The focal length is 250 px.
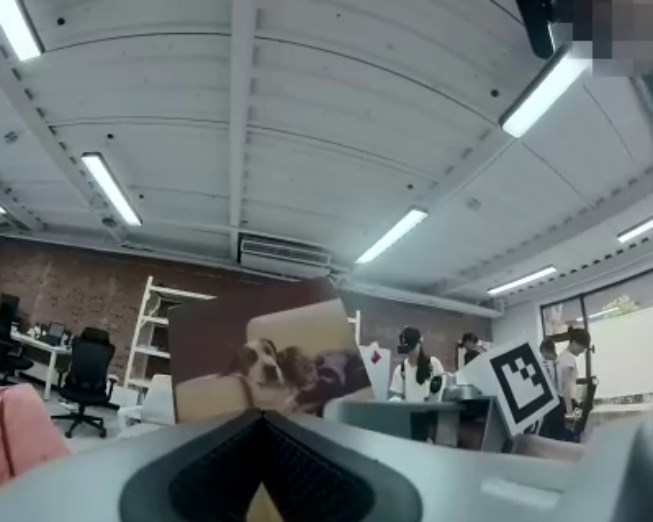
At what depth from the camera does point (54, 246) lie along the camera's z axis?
9.401ft

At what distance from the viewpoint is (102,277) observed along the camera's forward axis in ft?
10.08

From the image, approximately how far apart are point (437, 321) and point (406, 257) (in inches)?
76.35

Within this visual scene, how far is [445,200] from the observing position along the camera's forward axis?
2.54 meters

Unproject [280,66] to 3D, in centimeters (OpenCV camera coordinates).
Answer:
(-24.2, -138.3, 152.2)

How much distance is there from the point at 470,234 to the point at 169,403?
408.3 cm

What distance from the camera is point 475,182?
2.49 meters

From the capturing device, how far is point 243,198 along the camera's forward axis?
2.86 meters

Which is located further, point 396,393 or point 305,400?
point 396,393

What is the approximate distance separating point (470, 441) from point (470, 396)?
0.03m

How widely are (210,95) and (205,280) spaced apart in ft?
9.57

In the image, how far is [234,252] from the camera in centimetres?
367.2

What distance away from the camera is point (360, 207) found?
3024 millimetres

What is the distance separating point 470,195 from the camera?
105.21 inches

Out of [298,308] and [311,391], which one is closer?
[311,391]

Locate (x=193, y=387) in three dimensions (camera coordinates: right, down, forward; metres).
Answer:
(-0.100, 0.099, 0.156)

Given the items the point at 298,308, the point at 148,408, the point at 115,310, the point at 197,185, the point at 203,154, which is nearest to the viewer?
the point at 298,308

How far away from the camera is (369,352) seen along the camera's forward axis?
3.59 meters

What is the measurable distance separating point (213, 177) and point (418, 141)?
6.783 ft

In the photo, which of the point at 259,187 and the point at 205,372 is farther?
the point at 259,187

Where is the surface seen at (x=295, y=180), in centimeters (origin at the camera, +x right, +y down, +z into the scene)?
(-30.9, -86.5, 262.0)

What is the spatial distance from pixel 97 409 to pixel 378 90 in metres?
4.63

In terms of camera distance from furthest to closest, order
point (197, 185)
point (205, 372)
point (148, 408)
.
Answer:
point (197, 185)
point (148, 408)
point (205, 372)
